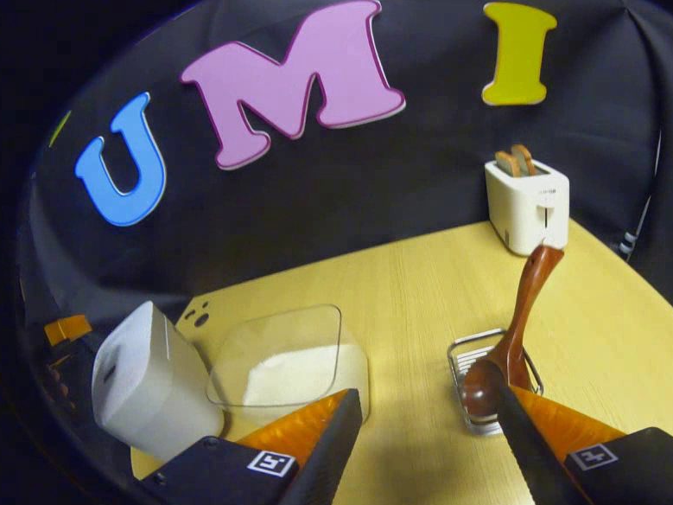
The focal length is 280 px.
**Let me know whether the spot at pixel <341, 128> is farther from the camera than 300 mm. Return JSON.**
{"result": true}

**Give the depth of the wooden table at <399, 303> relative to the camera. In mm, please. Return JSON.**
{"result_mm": 457}

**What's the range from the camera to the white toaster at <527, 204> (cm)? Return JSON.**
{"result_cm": 38.1}

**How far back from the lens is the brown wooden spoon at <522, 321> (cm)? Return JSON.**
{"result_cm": 19.5}

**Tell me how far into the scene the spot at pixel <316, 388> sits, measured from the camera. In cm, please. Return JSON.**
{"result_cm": 34.2}

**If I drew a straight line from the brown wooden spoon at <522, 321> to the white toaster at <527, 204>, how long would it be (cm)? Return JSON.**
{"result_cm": 29.2}

